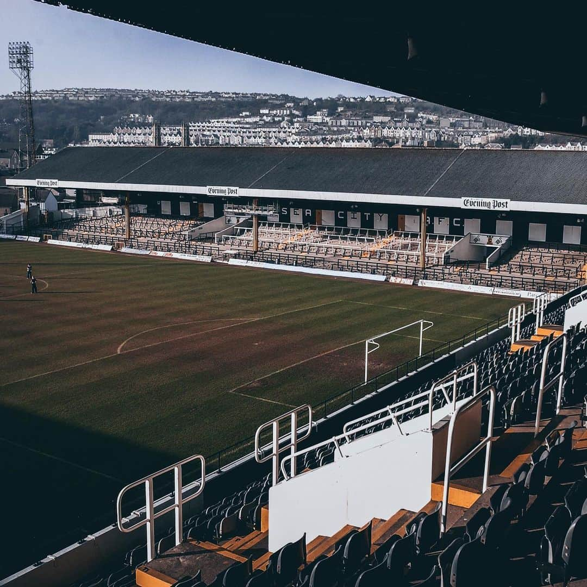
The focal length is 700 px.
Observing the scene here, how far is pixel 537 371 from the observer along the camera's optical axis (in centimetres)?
1499

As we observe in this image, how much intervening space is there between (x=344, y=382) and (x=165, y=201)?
50.5 m

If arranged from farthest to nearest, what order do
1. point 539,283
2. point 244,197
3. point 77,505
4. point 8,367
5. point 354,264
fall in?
point 244,197 > point 354,264 > point 539,283 > point 8,367 > point 77,505

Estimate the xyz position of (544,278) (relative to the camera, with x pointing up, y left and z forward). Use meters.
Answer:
(0.93, -15.13, 42.50)

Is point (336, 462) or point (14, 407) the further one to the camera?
point (14, 407)

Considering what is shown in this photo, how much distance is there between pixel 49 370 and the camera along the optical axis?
78.1 feet

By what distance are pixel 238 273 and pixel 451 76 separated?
34.7m

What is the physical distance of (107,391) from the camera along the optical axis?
21.6 metres

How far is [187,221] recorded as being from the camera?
217ft

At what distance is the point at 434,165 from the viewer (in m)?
53.2

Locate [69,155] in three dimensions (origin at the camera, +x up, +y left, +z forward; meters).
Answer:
(14.61, 23.63, 74.44)

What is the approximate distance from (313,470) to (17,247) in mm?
53912

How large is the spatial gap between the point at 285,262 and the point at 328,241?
6.71 metres

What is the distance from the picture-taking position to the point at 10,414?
1964cm

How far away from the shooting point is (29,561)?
40.1ft

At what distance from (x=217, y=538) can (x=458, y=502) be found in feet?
14.0

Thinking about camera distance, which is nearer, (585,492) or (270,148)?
(585,492)

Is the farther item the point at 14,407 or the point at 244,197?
the point at 244,197

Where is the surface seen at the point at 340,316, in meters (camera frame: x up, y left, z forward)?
(-1.09, -2.22, 33.25)

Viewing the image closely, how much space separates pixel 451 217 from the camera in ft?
173

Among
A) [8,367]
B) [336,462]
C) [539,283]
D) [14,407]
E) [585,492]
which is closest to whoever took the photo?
[585,492]

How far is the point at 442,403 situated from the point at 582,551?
29.2 feet

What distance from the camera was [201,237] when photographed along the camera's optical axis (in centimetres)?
6181
